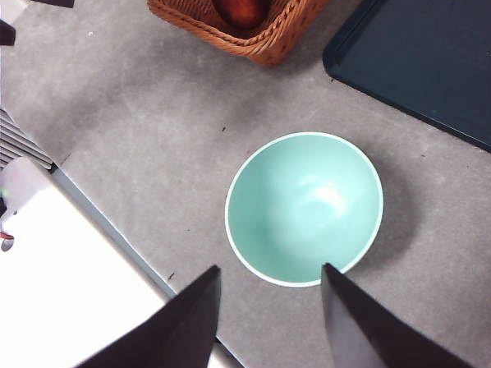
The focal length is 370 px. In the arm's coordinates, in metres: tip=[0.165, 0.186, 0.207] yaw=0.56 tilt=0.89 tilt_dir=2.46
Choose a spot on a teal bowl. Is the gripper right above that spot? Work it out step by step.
Teal bowl: at (304, 209)
Where the gripper would land: (361, 330)
Offset right in the picture ≈ -0.038 m
Offset up in the picture ≈ 0.101 m
Picture right, in the arm's axes = (cos(yaw), sin(yaw)) = (cos(0.56), sin(0.56)) = (0.847, 0.531)
Picture up, in the arm's axes = (-sin(yaw), cos(yaw)) = (-0.531, 0.847)
Move = offset right * picture right + offset up * picture up = -0.038 * (0.847, 0.531) + 0.101 * (-0.531, 0.847) = (-0.086, 0.065) m
Goal = tip + move = (0.165, 0.186) + (-0.086, 0.065) = (0.079, 0.251) m
Length of the move = sqrt((-0.086)^2 + 0.065^2) = 0.108 m
Lined up (within 0.02 m)? 0.108 >= 0.02, so no
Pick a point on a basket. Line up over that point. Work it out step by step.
Basket: at (265, 44)
Where the gripper would land: (361, 330)
Offset right in the picture ≈ -0.050 m
Offset up in the picture ≈ 0.239 m
Picture right, in the arm's axes = (cos(yaw), sin(yaw)) = (cos(0.56), sin(0.56)) = (0.847, 0.531)
Picture up, in the arm's axes = (-sin(yaw), cos(yaw)) = (-0.531, 0.847)
Move = offset right * picture right + offset up * picture up = -0.050 * (0.847, 0.531) + 0.239 * (-0.531, 0.847) = (-0.169, 0.176) m
Goal = tip + move = (0.165, 0.186) + (-0.169, 0.176) = (-0.004, 0.362) m
Length of the move = sqrt((-0.169)^2 + 0.176^2) = 0.244 m
Already lined up (within 0.02 m)? 0.244 >= 0.02, so no
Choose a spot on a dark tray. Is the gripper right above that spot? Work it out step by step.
Dark tray: at (440, 55)
Where the gripper would land: (361, 330)
Offset right in the picture ≈ 0.097 m
Offset up in the picture ≈ 0.232 m
Picture right, in the arm's axes = (cos(yaw), sin(yaw)) = (cos(0.56), sin(0.56)) = (0.847, 0.531)
Picture up, in the arm's axes = (-sin(yaw), cos(yaw)) = (-0.531, 0.847)
Move = offset right * picture right + offset up * picture up = 0.097 * (0.847, 0.531) + 0.232 * (-0.531, 0.847) = (-0.041, 0.248) m
Goal = tip + move = (0.165, 0.186) + (-0.041, 0.248) = (0.124, 0.434) m
Length of the move = sqrt((-0.041)^2 + 0.248^2) = 0.251 m
Lined up (within 0.02 m)? 0.251 >= 0.02, so no
